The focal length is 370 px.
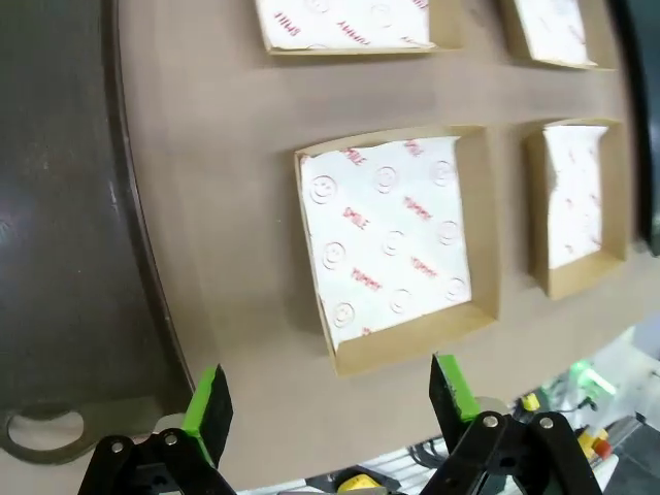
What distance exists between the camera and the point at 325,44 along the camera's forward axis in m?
0.21

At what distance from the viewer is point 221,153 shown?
0.21 metres

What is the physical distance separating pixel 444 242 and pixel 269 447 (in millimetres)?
210

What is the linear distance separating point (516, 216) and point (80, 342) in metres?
0.34

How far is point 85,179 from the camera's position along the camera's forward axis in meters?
0.19

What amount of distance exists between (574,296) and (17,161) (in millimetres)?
489

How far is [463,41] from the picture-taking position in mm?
214

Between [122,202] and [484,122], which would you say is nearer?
[122,202]

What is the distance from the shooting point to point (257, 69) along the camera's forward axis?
0.21 meters

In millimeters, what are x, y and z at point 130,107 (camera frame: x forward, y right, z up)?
(191, -120, 87)

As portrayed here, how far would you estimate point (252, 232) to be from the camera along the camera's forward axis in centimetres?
22.9

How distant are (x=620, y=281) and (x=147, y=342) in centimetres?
48.5

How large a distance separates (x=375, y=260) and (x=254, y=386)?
0.409ft

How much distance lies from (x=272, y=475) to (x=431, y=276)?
21.2 centimetres

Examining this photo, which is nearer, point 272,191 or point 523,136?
point 272,191

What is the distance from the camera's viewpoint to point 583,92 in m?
0.28

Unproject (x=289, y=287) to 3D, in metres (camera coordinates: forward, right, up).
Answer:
(0.243, -0.026, -0.023)

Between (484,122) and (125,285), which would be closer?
(125,285)

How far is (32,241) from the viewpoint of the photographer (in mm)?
187

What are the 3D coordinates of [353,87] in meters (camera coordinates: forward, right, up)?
(0.225, 0.015, 0.107)

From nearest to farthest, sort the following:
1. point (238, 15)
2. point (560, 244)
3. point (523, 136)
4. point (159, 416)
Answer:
point (238, 15) < point (159, 416) < point (523, 136) < point (560, 244)

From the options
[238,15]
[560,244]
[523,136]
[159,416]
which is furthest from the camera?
[560,244]

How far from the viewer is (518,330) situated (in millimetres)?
310
